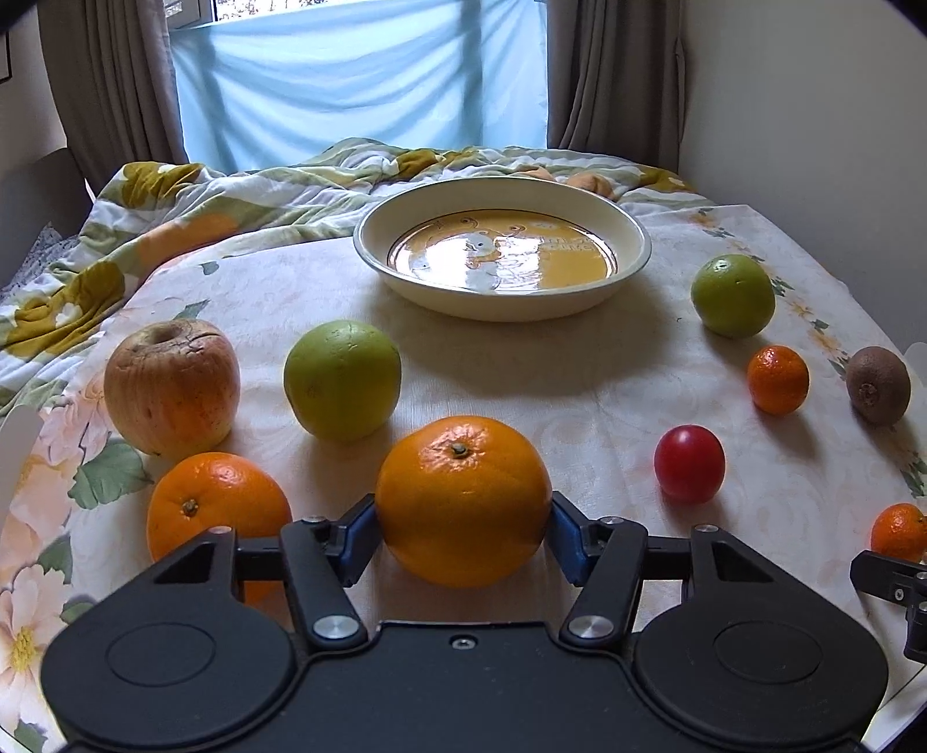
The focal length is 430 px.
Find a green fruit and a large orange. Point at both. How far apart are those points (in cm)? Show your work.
Green fruit: pixel (342, 379), depth ≈ 16.0 cm
Large orange: pixel (463, 498), depth ≈ 11.2 cm
Difference in the image plane ≈ 5.7 cm
Depth difference = 16.0 - 11.2 = 4.8 cm
Total distance = √(difference in the image plane² + depth difference²) = √(5.7² + 4.8²) = 7.5 cm
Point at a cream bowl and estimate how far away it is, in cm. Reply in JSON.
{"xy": [503, 214], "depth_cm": 33.4}
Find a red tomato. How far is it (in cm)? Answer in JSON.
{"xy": [689, 463], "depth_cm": 14.8}
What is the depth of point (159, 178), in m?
0.739
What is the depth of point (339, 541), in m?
0.100
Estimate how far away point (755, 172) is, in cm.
79.6
